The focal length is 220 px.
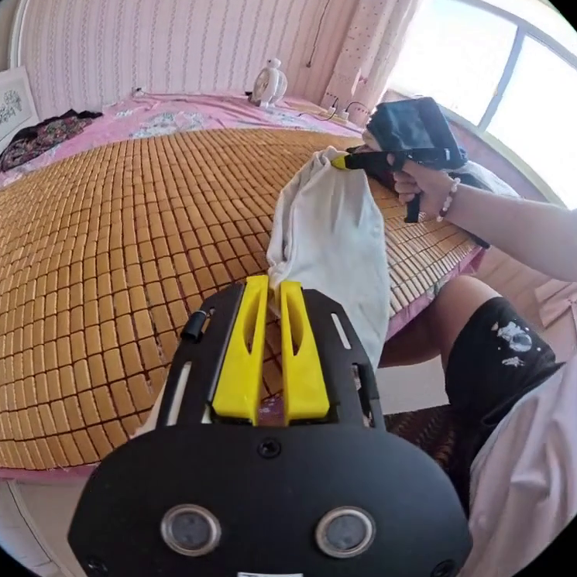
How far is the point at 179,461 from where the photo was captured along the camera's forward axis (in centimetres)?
4.1

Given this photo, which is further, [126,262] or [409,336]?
[409,336]

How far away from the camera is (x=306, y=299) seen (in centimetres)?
10.6

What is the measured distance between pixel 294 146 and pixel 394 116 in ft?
1.103

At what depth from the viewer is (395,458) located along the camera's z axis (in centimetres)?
4.4

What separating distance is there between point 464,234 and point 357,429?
0.831 meters

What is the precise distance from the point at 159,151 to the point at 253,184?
1.041ft

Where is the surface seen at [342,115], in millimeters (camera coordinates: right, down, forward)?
(350, -1054, 1060)

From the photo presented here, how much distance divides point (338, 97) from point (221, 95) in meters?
1.114

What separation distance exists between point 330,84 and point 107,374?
8.155ft

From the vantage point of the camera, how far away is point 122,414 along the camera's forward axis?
16.2 cm

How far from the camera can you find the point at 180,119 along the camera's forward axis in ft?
2.141

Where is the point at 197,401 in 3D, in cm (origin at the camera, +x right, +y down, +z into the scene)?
(-2.8, 3.6, 6.1)

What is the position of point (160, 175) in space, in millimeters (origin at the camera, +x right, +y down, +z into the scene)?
(-281, -248, 390)

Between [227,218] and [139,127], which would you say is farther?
[139,127]

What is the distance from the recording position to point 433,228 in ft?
1.782

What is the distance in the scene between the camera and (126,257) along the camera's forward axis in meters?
0.261

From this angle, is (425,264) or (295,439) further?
(425,264)

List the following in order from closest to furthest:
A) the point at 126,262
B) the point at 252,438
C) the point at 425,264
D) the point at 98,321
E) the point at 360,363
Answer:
1. the point at 252,438
2. the point at 360,363
3. the point at 98,321
4. the point at 126,262
5. the point at 425,264

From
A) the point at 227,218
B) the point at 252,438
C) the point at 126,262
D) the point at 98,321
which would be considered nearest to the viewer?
the point at 252,438

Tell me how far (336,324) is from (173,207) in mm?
369

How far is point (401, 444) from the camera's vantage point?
47 mm

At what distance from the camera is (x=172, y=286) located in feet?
0.848
